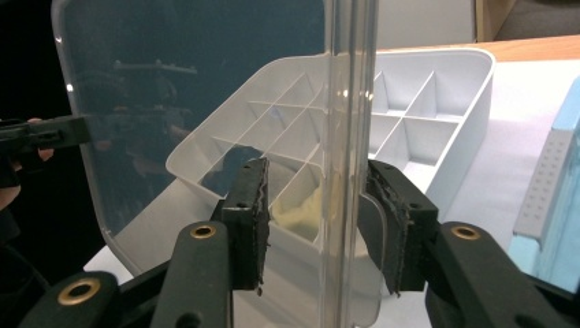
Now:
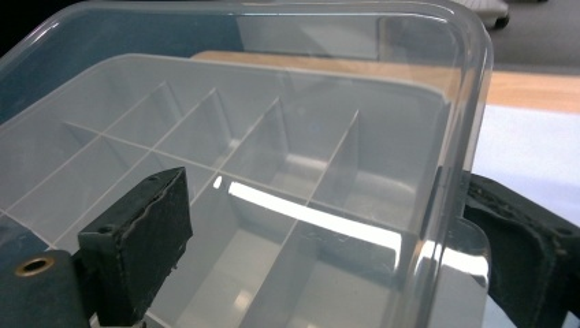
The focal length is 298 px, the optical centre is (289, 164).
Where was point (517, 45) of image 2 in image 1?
out of view
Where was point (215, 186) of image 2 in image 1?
hidden
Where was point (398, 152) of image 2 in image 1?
[463, 95]
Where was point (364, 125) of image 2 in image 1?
[438, 79]
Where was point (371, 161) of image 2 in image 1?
[445, 105]
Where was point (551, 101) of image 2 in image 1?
out of view
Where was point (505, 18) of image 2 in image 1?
out of view
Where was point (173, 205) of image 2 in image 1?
on the gripper
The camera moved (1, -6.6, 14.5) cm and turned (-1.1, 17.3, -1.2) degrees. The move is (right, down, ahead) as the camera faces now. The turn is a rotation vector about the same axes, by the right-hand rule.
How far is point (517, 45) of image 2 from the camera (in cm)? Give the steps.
In image 1: out of view, so can't triangulate
Estimated depth ≈ 129.8 cm
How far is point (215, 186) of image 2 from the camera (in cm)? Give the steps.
In image 1: hidden, so can't triangulate
Estimated depth ≈ 17.8 cm
